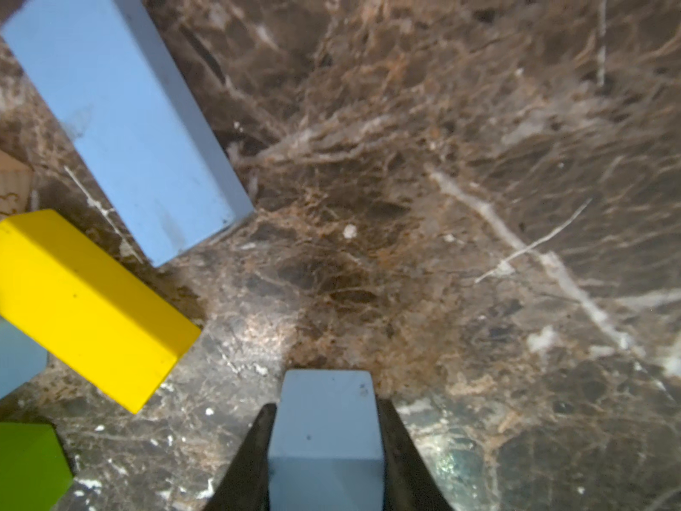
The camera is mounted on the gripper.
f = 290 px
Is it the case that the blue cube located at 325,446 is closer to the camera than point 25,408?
Yes.
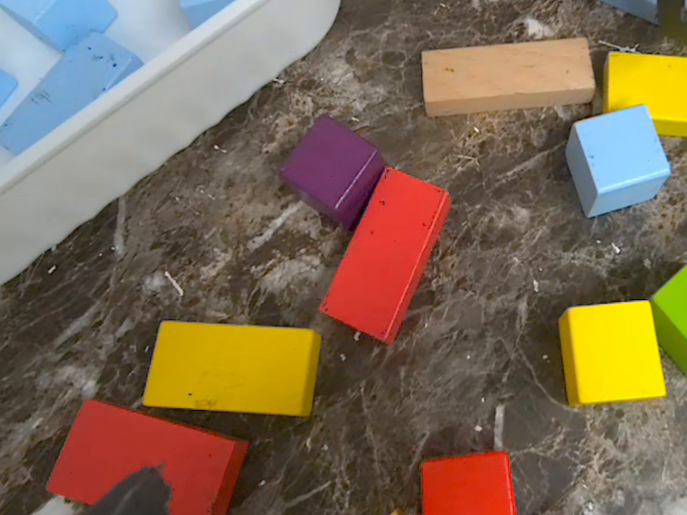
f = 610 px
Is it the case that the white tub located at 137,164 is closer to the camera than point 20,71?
Yes.
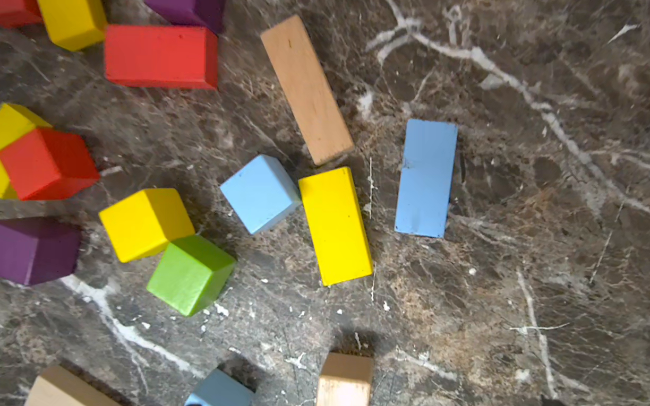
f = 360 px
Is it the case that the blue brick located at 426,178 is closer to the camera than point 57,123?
Yes.
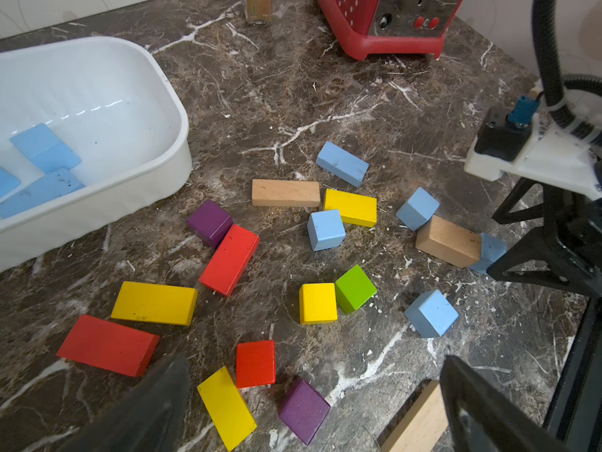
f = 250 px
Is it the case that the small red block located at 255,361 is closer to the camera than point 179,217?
Yes.
